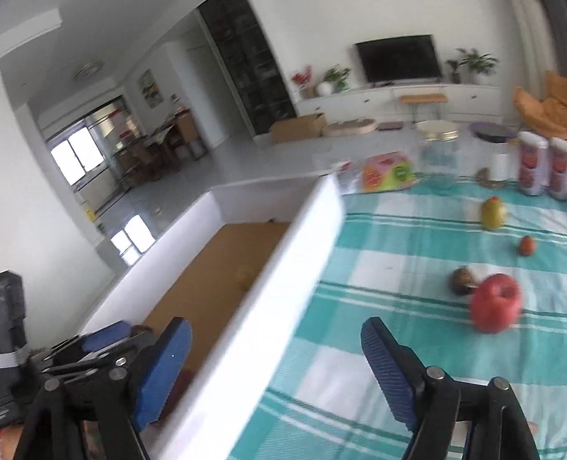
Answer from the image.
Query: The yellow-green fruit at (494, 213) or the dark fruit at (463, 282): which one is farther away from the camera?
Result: the yellow-green fruit
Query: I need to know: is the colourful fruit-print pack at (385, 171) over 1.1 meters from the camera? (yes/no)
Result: no
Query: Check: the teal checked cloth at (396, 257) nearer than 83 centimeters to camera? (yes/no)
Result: yes
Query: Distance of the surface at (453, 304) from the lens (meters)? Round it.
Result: roughly 0.26 meters
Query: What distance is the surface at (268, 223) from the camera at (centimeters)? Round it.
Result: roughly 54 centimeters
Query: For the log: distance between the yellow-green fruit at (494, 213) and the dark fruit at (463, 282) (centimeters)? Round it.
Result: roughly 15 centimeters
